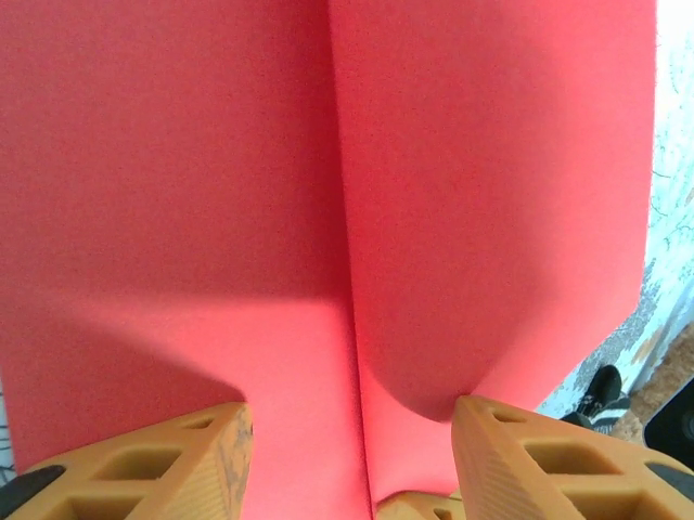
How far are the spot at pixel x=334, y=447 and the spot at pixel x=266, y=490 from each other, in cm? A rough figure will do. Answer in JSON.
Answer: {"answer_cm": 2}
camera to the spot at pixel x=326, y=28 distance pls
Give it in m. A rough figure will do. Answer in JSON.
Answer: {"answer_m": 0.07}
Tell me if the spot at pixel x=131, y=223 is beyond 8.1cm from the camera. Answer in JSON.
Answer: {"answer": false}
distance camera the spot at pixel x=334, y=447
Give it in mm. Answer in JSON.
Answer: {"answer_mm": 116}
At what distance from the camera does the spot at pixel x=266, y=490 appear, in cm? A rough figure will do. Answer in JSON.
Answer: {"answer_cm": 11}
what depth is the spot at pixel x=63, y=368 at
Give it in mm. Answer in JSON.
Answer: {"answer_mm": 65}
